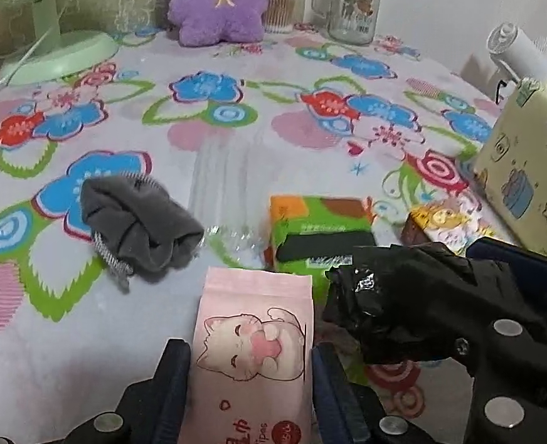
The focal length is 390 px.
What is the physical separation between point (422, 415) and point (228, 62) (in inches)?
16.22

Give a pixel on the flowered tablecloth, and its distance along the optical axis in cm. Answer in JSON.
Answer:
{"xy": [42, 340], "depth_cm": 15.2}

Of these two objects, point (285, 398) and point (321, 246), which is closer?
point (285, 398)

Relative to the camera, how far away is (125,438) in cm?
6.8

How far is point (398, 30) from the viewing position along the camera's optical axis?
2.309 feet

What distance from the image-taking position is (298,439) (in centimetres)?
10.0

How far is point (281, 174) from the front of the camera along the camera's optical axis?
0.264 m

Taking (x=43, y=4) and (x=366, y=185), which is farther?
(x=43, y=4)

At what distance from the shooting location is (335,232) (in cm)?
18.9

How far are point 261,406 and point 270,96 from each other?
1.016 ft

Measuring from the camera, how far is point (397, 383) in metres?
0.157

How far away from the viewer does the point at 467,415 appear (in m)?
0.145

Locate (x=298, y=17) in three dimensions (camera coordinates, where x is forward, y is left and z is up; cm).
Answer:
(57.5, -4.6, 33.9)

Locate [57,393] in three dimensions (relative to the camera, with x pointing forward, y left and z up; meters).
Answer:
(0.135, 0.092, -0.073)

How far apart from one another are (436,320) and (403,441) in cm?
3.6

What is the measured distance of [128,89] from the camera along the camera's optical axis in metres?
0.359

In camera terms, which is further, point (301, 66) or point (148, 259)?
point (301, 66)

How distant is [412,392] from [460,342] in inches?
3.42
